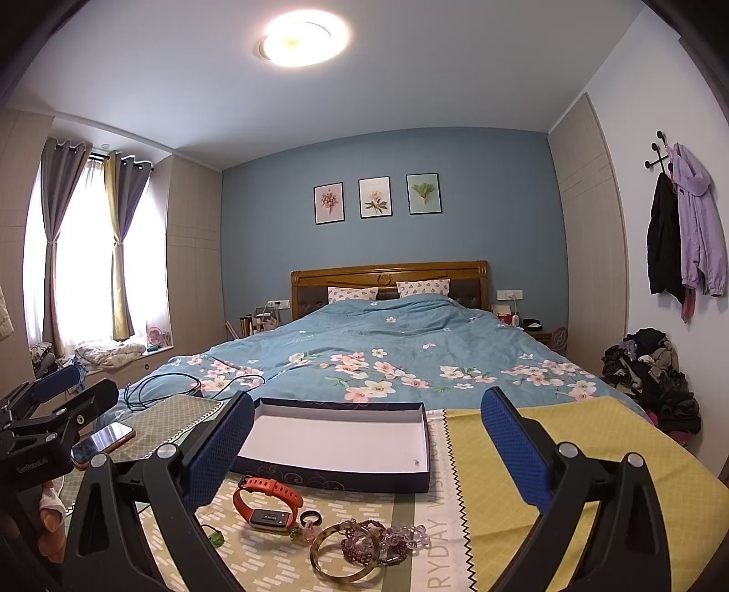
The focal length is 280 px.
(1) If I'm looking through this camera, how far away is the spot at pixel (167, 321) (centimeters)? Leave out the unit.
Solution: 213.7
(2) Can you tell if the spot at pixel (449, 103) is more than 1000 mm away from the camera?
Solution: yes
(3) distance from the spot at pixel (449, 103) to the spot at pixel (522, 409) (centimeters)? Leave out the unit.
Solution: 245.6
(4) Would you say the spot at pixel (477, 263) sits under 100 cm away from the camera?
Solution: no
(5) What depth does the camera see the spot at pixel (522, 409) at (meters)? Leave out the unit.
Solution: 0.411
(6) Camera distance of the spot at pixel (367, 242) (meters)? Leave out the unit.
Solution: 2.528
